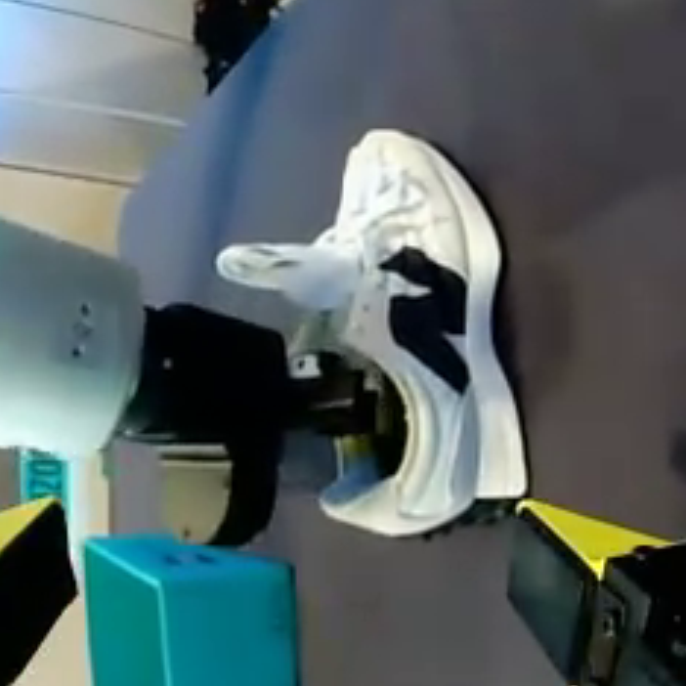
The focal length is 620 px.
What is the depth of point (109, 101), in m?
2.523
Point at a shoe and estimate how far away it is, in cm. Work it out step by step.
Pixel: (403, 271)
Endpoints: (339, 211), (470, 506)
Apparent size = √((470 − 339)² + (506 − 211)²) = 323 px
Physical size ≈ 20.3 cm
Distance from the camera = focal length × physical size / apparent size = 620 × 20.3 / 323 = 39.0 cm
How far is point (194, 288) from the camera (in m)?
0.872
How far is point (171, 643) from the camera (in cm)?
49.1
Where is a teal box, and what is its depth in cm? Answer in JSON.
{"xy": [189, 622], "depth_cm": 50.7}
